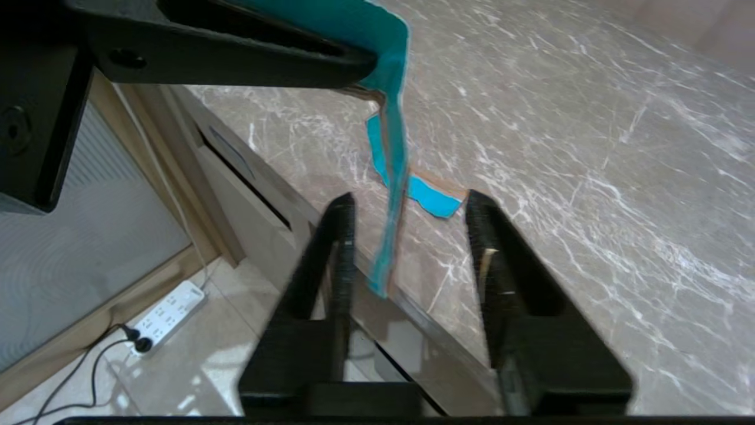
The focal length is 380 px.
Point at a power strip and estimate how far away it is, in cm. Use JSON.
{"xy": [168, 316], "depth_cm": 108.1}
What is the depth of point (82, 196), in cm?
78.5
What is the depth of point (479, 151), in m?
0.377
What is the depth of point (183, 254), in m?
1.105
